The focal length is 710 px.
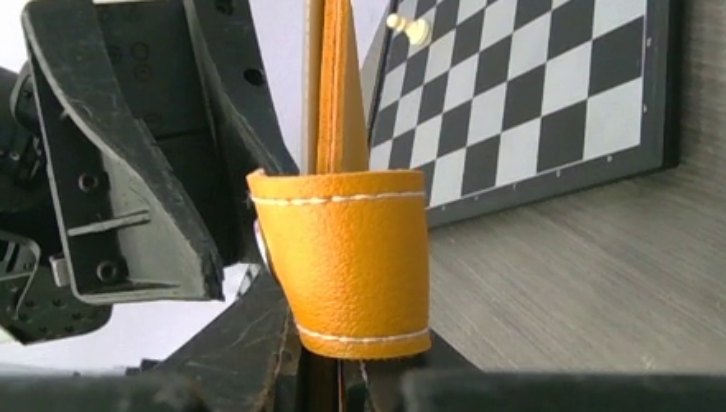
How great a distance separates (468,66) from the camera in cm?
49.4

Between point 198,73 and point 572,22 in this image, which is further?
point 572,22

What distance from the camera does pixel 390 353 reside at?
0.277 feet

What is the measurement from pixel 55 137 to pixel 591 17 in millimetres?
291

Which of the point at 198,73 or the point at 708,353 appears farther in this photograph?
the point at 708,353

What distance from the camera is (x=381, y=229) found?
85 mm

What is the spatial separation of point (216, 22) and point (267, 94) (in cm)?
3.6

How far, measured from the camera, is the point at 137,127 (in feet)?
0.68

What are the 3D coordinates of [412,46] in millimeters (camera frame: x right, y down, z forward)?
(40, -132, 588)

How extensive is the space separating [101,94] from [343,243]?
15.6cm

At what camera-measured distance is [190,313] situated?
85.3cm

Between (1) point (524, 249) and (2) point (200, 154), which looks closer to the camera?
(2) point (200, 154)

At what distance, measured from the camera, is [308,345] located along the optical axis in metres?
0.09

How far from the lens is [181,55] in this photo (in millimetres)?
251

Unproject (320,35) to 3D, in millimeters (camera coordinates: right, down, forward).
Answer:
(-7, -26, 108)

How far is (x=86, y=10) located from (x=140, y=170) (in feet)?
0.23

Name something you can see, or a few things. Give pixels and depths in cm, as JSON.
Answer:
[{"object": "small pawn", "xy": [399, 25], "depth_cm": 56.1}]

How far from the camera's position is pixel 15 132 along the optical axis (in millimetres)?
297
